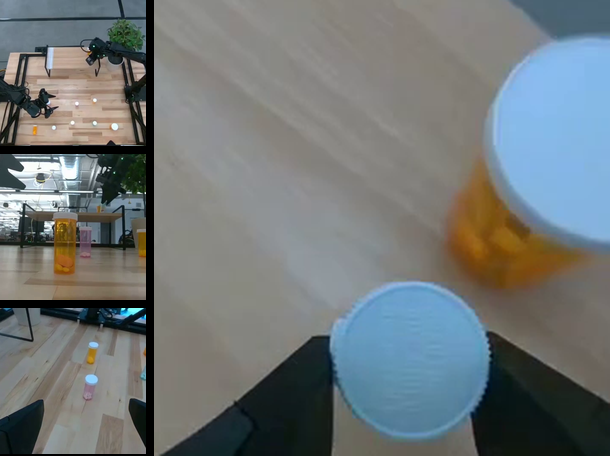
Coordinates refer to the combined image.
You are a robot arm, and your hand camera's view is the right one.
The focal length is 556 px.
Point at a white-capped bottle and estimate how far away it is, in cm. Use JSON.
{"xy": [602, 146], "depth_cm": 10.9}
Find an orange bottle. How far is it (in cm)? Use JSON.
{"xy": [569, 170], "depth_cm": 10.8}
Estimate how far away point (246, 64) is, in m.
0.18
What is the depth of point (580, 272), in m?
0.17
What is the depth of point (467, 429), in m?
0.16
